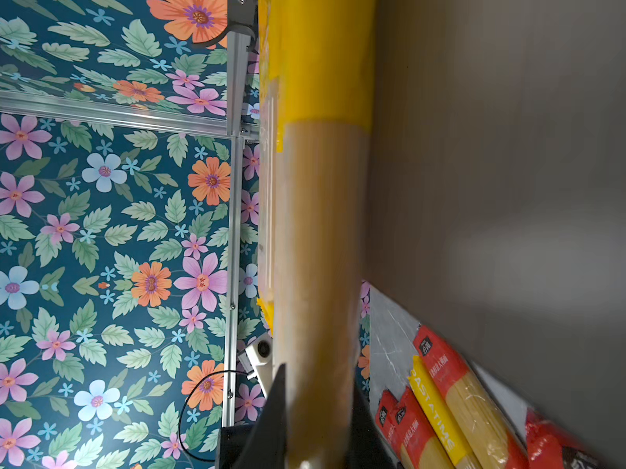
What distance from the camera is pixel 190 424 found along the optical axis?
2.244 feet

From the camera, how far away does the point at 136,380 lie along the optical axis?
0.647m

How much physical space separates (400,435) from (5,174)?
102.0 cm

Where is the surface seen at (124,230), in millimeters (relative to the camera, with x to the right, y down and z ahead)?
(-472, -10, 645)

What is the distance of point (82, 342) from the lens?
613 millimetres

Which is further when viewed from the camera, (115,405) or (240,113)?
(115,405)

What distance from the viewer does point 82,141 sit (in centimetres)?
61.8

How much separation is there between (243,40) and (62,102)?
0.529 metres

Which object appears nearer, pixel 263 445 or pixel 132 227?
pixel 263 445

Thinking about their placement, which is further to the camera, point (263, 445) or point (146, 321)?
point (146, 321)

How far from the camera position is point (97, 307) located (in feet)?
2.048

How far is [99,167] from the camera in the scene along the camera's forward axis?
0.629 m

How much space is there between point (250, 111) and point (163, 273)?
0.442 metres

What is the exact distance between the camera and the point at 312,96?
53 mm

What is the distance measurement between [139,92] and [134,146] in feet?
0.511

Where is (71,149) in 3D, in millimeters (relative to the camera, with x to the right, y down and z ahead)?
(-578, -191, 611)

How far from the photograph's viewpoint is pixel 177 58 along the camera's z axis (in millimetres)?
436

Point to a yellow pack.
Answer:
(323, 243)
